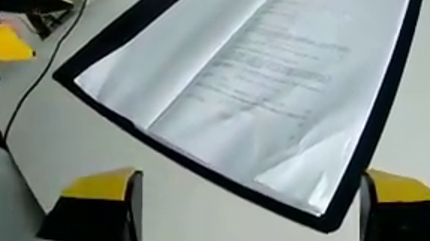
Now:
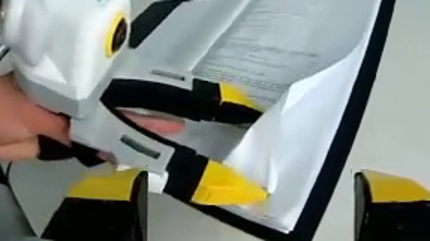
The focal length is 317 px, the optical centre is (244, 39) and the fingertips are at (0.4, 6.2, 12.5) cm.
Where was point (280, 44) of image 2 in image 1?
[311, 35]
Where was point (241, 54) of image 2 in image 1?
[272, 41]
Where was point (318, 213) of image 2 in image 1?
[346, 202]
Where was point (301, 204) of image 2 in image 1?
[330, 191]
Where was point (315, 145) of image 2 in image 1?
[345, 135]
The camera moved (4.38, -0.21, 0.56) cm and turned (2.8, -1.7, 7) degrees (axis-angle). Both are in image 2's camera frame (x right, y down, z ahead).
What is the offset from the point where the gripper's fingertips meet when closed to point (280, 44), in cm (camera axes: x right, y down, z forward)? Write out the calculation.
Match in image 1: (311, 35)
Lens distortion: small
Corrected for the turn = (311, 35) rotated by (-2.8, 1.7, -7) degrees = (321, 42)
Disparity in x = 321 − 280 = 41 px
Pixels from centre = 321 − 244 = 77 px
Depth = (focal length × move right − pixels from centre × move ahead) / disparity = (317 × 4.38 − 77 × 0.56) / 41 = (1388.46 − 43.12) / 41 = 1345.34 / 41 = 32.8 cm
Right of the camera = (x − centre x) × depth / focal length = (280 − 244) × 32.8 / 317 = 3.7 cm
Down from the camera = (y − centre y) × depth / focal length = (44 − 39) × 32.8 / 317 = 0.5 cm
Offset = (right, down, depth) − fingertips = (3.7, 0.5, 32.8) − (0.4, 6.2, 12.5) = (3.3, -5.7, 20.3) cm
Between the fingers? no
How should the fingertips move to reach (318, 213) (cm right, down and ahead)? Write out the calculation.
Match in image 1: (346, 202)
Lens distortion: too large to triangulate
Depth ≈ 18.0 cm
Right of the camera ≈ 4.8 cm
Down from the camera ≈ 11.3 cm
Offset = (right, down, depth) − fingertips = (4.8, 11.3, 18.0) − (0.4, 6.2, 12.5) = (4.4, 5.1, 5.5) cm
Between the fingers? no
